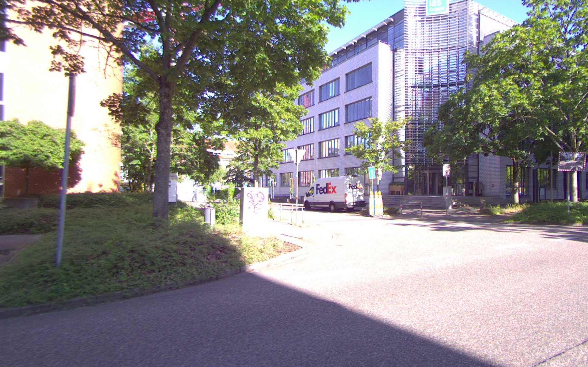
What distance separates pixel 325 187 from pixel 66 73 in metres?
22.9

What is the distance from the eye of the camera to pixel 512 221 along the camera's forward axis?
15286mm

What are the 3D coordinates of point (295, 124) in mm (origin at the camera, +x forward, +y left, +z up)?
(20393, -107, 3439)

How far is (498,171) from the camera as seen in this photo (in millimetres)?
30819

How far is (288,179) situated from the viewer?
42087mm

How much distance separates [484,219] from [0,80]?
95.0ft

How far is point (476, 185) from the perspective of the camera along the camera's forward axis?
31690mm

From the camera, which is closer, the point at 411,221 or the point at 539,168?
the point at 411,221

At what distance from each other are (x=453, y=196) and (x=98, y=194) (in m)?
24.3

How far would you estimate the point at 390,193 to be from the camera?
31441 millimetres

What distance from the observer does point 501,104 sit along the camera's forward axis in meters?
17.8

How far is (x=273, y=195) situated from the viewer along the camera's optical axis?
1790 inches

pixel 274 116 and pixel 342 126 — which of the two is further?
pixel 342 126

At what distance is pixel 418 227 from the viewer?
13010mm

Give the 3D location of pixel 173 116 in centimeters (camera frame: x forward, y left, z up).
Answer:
(1119, 399, 212)

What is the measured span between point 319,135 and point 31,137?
31.8 metres

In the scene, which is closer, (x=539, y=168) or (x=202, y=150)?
(x=202, y=150)

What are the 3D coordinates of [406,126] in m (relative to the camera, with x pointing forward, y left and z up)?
(33.28, -11.22, 5.47)

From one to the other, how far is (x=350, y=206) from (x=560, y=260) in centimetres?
2060

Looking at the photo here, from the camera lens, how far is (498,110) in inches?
641

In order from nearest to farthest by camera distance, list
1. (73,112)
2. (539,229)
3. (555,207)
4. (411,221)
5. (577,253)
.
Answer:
(577,253) → (539,229) → (411,221) → (555,207) → (73,112)

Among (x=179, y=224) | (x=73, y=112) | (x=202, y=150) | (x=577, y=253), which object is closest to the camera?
(x=179, y=224)

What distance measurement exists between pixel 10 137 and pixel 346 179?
19345mm
